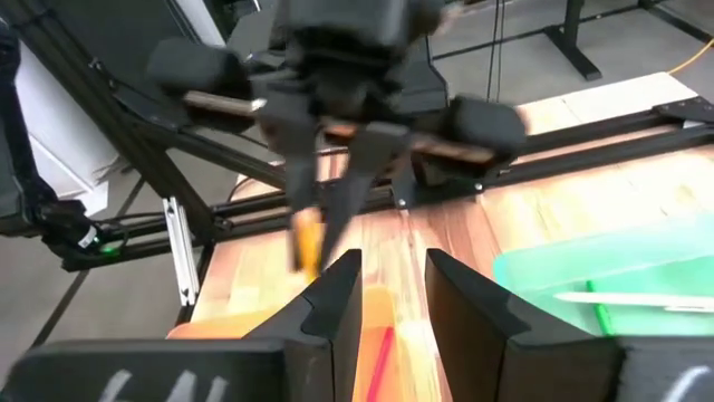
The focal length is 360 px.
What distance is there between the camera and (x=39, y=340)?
175.5 cm

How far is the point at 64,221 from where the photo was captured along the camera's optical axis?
574 mm

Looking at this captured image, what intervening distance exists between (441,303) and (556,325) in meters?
0.030

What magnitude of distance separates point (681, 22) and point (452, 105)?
9.824 feet

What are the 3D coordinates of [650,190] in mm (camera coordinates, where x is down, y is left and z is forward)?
(-14, -356, 445)

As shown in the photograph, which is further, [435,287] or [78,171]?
[78,171]

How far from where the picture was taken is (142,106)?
16.86 inches

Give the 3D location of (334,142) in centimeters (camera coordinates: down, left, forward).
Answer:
(-3.2, 1.6, 19.4)

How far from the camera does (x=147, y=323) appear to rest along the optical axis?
1.653 meters

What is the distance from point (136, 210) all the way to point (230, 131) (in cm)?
267.0

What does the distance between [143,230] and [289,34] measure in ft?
2.031

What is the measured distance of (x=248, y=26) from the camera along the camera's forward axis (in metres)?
1.184

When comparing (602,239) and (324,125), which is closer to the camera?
(324,125)

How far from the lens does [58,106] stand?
2.463m

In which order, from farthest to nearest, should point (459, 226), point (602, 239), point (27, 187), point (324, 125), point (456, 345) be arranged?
point (27, 187) → point (459, 226) → point (602, 239) → point (324, 125) → point (456, 345)

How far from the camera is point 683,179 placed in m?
0.444

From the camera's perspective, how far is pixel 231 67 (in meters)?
0.174
